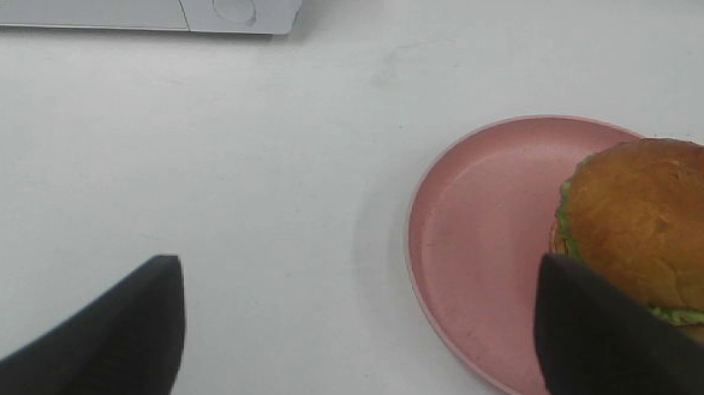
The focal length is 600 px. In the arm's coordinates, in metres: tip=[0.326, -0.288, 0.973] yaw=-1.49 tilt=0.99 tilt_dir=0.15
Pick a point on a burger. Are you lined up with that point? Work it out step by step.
Burger: pixel (650, 214)
Going straight down, the gripper lands: below the picture
Error right in the picture: about 0.135 m
Error up in the picture: about 0.100 m
Picture right, in the arm's axes = (cos(yaw), sin(yaw)) = (cos(-1.49), sin(-1.49)) = (0.081, -0.997)
Picture up, in the arm's axes = (-sin(yaw), cos(yaw)) = (0.997, 0.081)
Move = error right * picture right + error up * picture up = 0.135 * (0.081, -0.997) + 0.100 * (0.997, 0.081) = (0.111, -0.126) m
Goal = tip + move = (0.326, -0.288) + (0.111, -0.126) = (0.437, -0.414) m
Length of the move = sqrt(0.111^2 + (-0.126)^2) = 0.168 m
Lined up (within 0.02 m)? 0.168 >= 0.02, so no
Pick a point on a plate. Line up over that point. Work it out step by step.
Plate: pixel (484, 204)
Going straight down, the gripper lands: below the picture
Error right in the picture: about 0.067 m
Error up in the picture: about 0.159 m
Picture right, in the arm's axes = (cos(yaw), sin(yaw)) = (cos(-1.49), sin(-1.49)) = (0.081, -0.997)
Picture up, in the arm's axes = (-sin(yaw), cos(yaw)) = (0.997, 0.081)
Move = error right * picture right + error up * picture up = 0.067 * (0.081, -0.997) + 0.159 * (0.997, 0.081) = (0.164, -0.054) m
Goal = tip + move = (0.326, -0.288) + (0.164, -0.054) = (0.490, -0.342) m
Length of the move = sqrt(0.164^2 + (-0.054)^2) = 0.173 m
Lined up before moving (within 0.02 m)? 0.173 >= 0.02, so no
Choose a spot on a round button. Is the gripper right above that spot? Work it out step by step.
Round button: pixel (233, 6)
Going straight down, the gripper lands: below the picture
Error right in the picture: about -0.122 m
Error up in the picture: about 0.347 m
Picture right, in the arm's axes = (cos(yaw), sin(yaw)) = (cos(-1.49), sin(-1.49)) = (0.081, -0.997)
Picture up, in the arm's axes = (-sin(yaw), cos(yaw)) = (0.997, 0.081)
Move = error right * picture right + error up * picture up = -0.122 * (0.081, -0.997) + 0.347 * (0.997, 0.081) = (0.336, 0.150) m
Goal = tip + move = (0.326, -0.288) + (0.336, 0.150) = (0.662, -0.138) m
Length of the move = sqrt(0.336^2 + 0.150^2) = 0.368 m
Lined up (within 0.02 m)? 0.368 >= 0.02, so no
